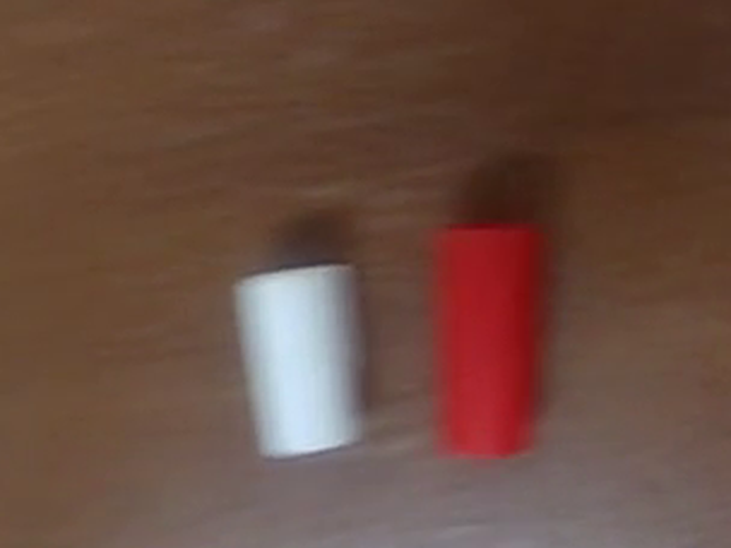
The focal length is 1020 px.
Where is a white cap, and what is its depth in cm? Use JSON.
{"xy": [296, 311], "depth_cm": 17.5}
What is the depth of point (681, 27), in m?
0.17
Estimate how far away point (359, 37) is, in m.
0.18
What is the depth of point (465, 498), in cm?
18.1
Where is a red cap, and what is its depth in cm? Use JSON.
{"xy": [484, 265], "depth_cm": 16.5}
